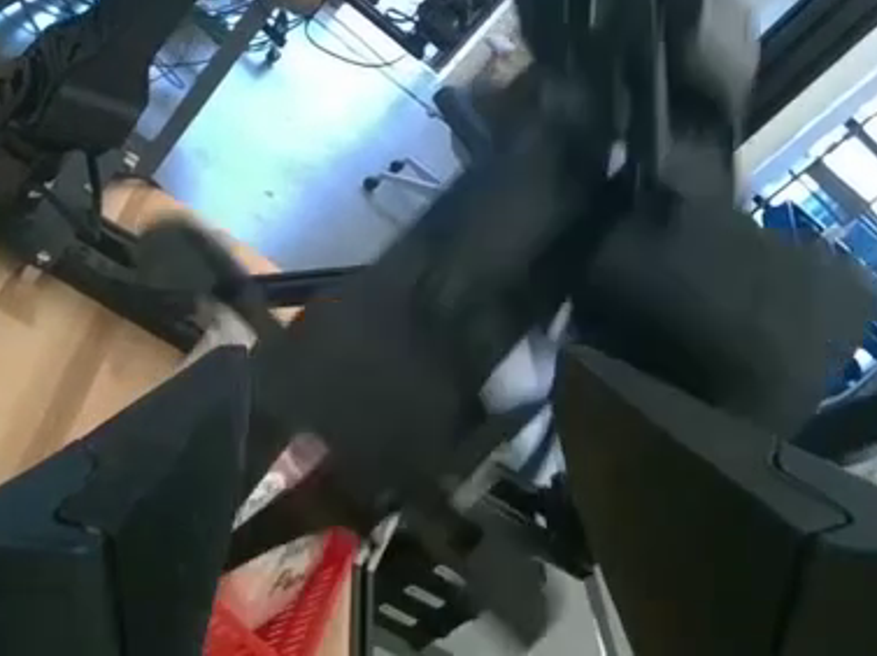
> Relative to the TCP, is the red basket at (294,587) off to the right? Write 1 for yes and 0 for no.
0
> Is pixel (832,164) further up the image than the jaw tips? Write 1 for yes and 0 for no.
1
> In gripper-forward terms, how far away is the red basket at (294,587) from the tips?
255 mm
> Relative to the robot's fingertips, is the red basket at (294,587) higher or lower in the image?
lower
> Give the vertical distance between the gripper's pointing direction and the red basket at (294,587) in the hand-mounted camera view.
290 mm down
